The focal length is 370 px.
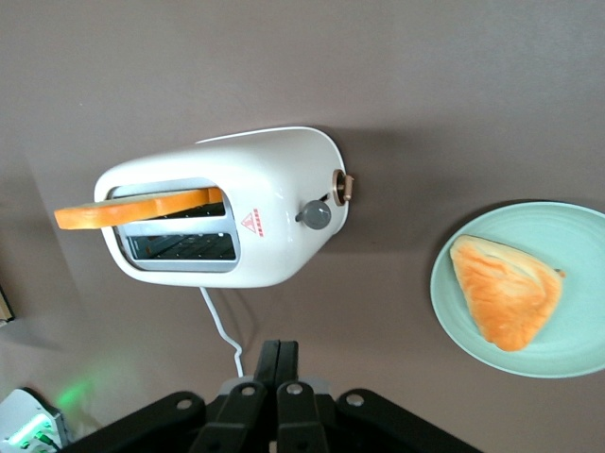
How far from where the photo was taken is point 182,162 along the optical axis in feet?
1.004

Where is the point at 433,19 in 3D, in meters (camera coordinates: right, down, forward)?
(0.119, -0.196, 0.339)

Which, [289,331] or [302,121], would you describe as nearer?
[302,121]

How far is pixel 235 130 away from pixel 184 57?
0.110 m

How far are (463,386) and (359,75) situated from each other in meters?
0.393

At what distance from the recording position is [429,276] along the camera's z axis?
42.4 cm

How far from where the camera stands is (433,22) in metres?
0.340

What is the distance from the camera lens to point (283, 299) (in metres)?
0.517

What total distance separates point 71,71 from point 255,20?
1.020ft

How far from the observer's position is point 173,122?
0.487 m

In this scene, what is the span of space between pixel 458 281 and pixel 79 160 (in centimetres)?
58.4

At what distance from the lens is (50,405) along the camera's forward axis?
910 millimetres

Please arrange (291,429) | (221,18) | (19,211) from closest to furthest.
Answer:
(291,429), (221,18), (19,211)

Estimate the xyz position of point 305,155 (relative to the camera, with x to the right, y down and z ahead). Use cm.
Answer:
(-0.1, -6.6, 33.4)

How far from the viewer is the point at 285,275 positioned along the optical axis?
315mm

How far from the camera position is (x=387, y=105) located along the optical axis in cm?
37.9

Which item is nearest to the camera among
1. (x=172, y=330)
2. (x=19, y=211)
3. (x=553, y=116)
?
(x=553, y=116)

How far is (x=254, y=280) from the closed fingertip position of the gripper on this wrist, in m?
0.168

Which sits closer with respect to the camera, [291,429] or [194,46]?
[291,429]

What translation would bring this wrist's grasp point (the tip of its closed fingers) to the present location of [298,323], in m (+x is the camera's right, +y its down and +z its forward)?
(-0.002, 0.084, 0.366)

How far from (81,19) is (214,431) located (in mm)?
594

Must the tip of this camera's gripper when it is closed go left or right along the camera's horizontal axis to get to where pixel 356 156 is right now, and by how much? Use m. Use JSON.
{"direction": "right", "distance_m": 0.066}

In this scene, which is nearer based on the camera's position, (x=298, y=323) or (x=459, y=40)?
(x=459, y=40)

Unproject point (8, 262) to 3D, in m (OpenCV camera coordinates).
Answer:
(-0.629, 0.075, 0.762)

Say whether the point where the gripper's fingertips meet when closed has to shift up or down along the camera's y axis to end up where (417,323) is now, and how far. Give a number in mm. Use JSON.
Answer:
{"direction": "down", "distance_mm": 66}

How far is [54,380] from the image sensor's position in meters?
0.857

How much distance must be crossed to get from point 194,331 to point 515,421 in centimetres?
48.1
